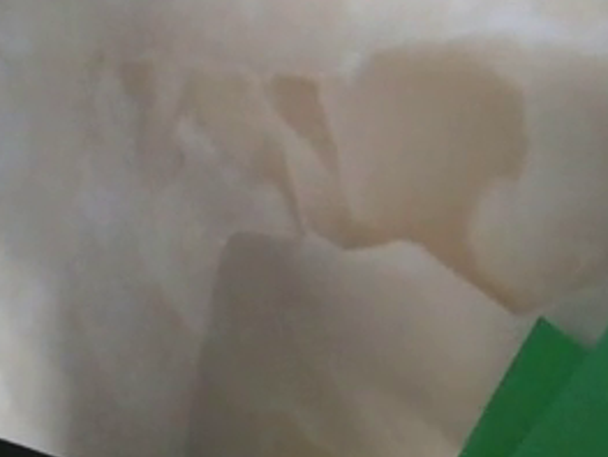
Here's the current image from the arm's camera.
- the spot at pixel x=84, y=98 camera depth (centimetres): 16
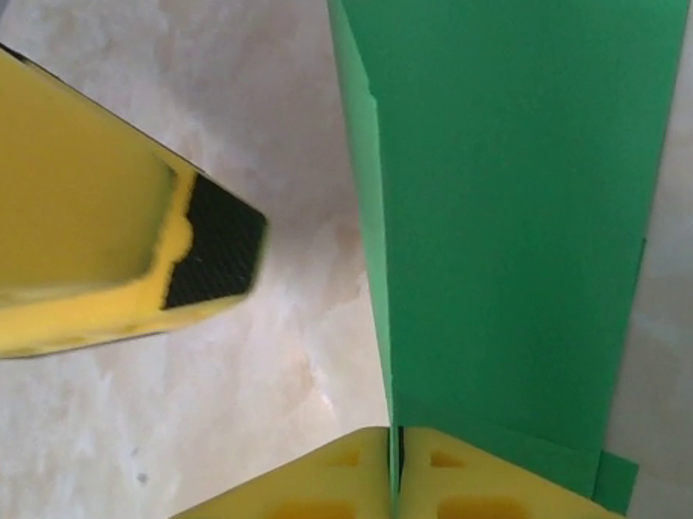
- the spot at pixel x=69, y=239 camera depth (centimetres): 6
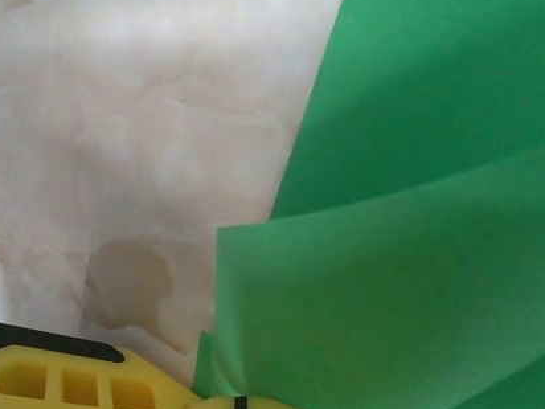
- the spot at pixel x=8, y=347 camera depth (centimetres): 11
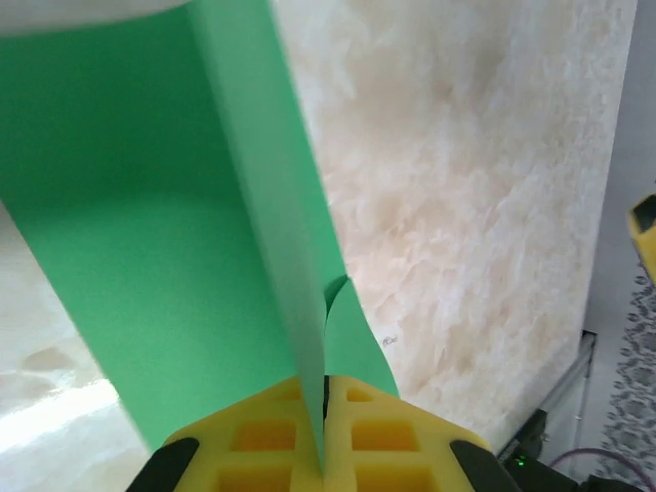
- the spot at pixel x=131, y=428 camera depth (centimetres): 15
